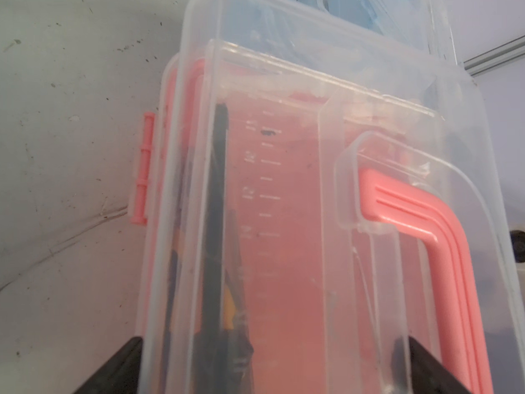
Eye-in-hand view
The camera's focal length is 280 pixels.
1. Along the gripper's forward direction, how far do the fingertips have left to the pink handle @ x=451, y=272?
Around 0.018 meters forward.
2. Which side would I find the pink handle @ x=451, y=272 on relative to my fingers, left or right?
right
